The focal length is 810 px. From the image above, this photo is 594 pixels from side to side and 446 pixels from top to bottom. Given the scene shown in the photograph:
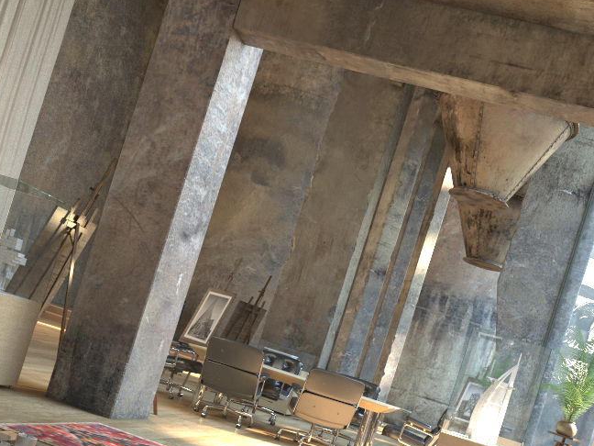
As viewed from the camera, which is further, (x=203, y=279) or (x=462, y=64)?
(x=203, y=279)

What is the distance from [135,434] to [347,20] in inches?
143

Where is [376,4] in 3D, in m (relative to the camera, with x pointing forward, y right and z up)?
(6.67, 0.63, 1.68)

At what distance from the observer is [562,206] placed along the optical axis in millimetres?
12296

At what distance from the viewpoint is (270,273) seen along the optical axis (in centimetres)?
2078

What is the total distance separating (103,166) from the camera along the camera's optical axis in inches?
862

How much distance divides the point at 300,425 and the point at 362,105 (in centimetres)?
566

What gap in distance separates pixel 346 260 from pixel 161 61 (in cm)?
696

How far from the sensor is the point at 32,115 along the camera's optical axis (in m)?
18.6

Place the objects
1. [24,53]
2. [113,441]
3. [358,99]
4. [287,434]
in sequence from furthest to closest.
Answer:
[24,53] → [358,99] → [287,434] → [113,441]

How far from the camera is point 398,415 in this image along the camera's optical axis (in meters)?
18.9

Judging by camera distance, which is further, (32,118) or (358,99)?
(32,118)

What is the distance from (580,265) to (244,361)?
1705cm

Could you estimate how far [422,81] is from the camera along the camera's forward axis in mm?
6667

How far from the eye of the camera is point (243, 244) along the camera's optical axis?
68.6ft

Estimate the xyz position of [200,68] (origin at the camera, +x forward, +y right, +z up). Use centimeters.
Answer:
(693, -78, 123)

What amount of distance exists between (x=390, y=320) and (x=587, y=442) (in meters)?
13.2

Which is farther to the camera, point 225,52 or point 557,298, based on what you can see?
point 557,298

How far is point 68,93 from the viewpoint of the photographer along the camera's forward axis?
19.9m

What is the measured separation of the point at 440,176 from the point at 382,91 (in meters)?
3.93

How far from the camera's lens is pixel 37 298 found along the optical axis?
54110 millimetres

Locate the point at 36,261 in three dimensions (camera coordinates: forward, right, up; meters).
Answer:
(54.14, -17.01, -2.58)

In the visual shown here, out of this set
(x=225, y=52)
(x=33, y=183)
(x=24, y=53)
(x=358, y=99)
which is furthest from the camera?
(x=33, y=183)
